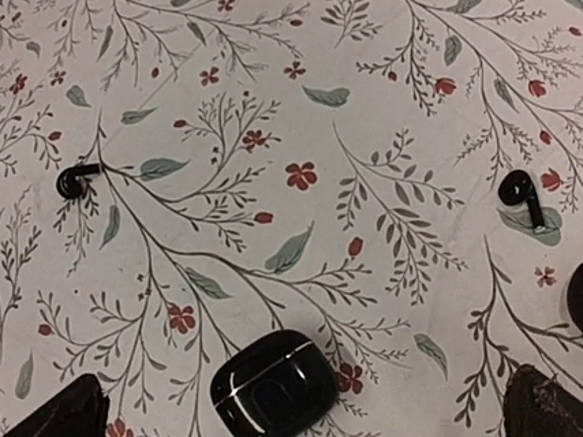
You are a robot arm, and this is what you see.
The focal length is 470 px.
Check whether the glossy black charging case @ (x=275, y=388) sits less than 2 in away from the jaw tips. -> No
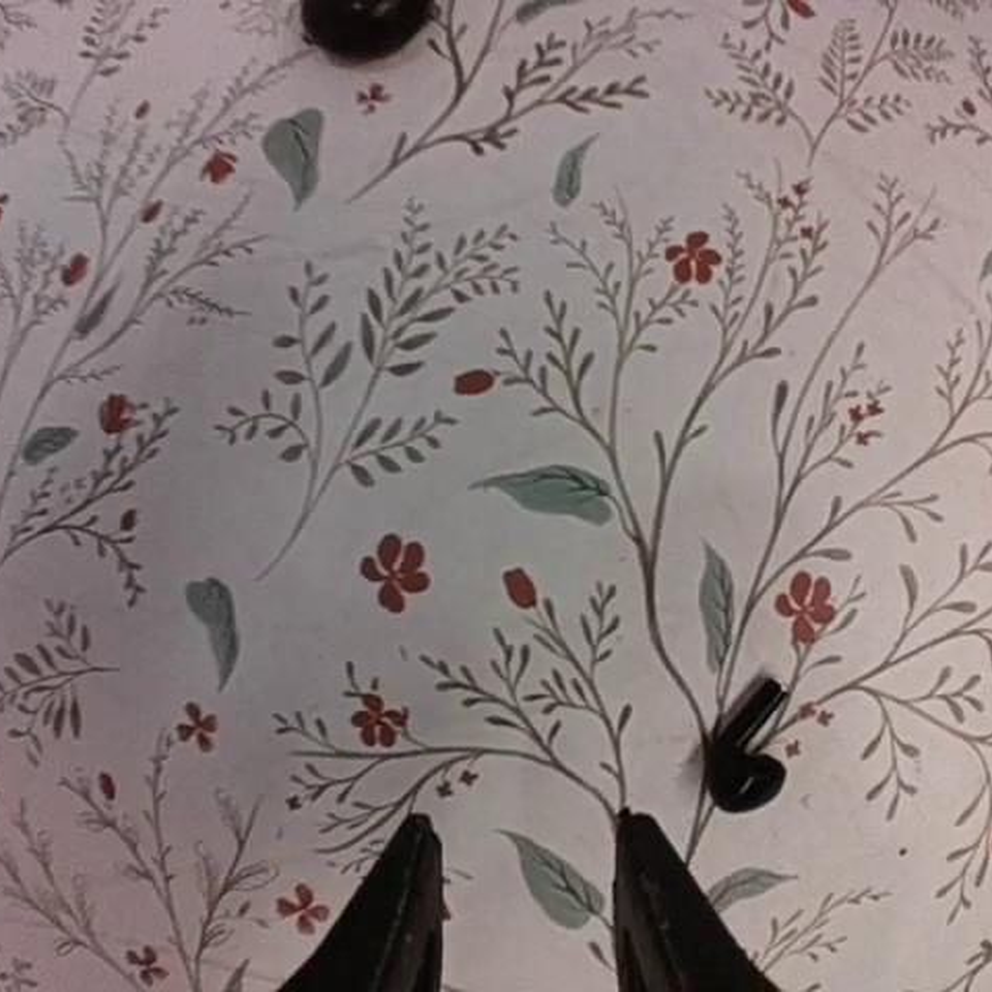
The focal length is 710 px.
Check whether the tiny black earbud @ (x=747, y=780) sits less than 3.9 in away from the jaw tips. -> Yes
